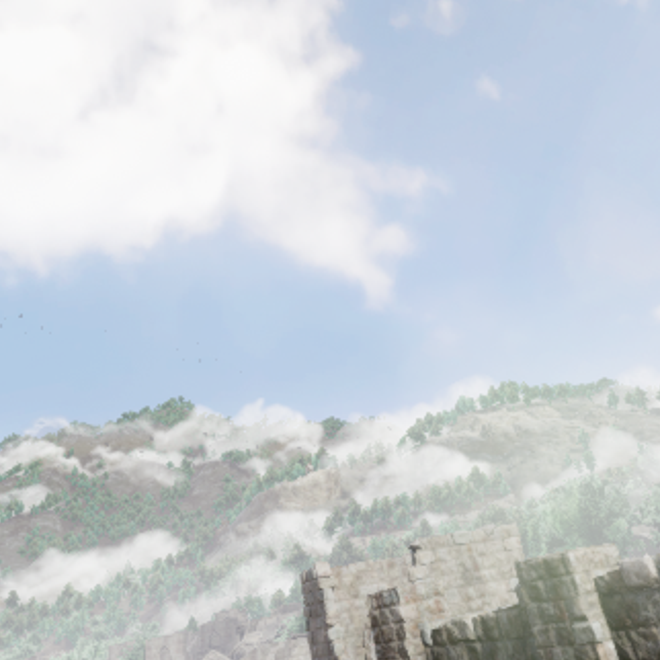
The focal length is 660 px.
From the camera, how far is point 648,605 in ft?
31.9

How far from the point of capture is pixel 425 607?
1461 cm

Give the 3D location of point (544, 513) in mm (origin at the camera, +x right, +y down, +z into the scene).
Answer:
(19421, 16537, 58109)

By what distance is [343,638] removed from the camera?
23156 mm

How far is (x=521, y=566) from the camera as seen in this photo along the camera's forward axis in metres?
11.4

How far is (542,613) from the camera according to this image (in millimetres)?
10942

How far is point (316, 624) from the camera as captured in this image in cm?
2430

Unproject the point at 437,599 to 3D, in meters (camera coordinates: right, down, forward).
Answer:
(2.50, 6.04, 14.85)

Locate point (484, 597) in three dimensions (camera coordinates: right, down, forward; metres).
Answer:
(5.18, 8.76, 21.57)

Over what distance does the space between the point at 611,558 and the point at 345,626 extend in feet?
53.9

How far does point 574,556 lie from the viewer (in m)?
10.6

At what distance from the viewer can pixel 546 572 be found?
1092cm

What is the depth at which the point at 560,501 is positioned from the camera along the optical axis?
5944 cm

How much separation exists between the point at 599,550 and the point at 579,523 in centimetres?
5349
